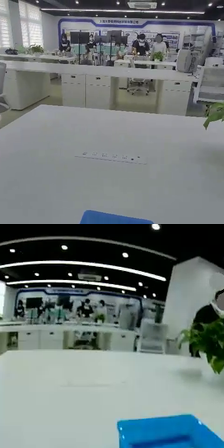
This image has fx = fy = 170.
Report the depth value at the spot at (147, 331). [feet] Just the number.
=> 9.7
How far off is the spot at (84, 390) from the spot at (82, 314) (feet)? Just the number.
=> 16.2
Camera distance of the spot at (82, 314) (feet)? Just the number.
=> 17.5
